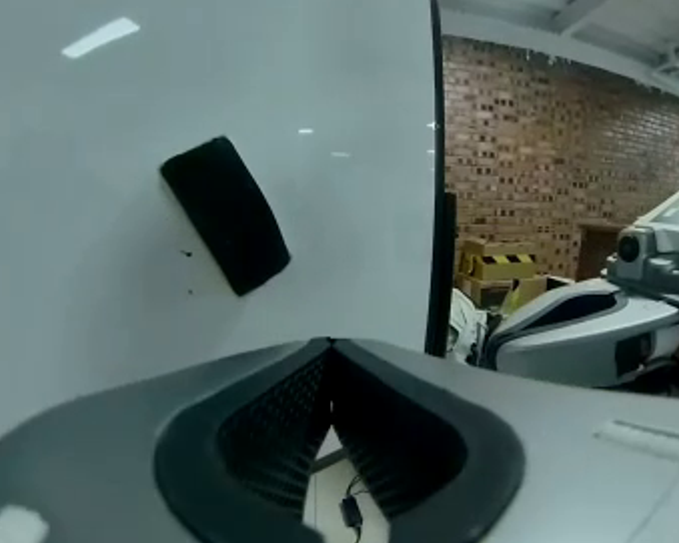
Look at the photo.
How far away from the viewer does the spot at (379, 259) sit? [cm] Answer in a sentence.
The estimated depth of the spot at (379, 259) from the camera is 35.5 centimetres.
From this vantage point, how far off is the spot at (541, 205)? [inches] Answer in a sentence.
In camera coordinates, the spot at (541, 205) has a depth of 83.8 inches.
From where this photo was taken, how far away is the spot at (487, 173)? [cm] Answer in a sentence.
The depth of the spot at (487, 173) is 204.9 centimetres.
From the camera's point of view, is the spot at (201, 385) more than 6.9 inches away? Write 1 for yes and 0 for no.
0
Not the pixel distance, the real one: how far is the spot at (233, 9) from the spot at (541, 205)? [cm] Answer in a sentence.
The actual distance between the spot at (233, 9) and the spot at (541, 205) is close to 260.4 centimetres.
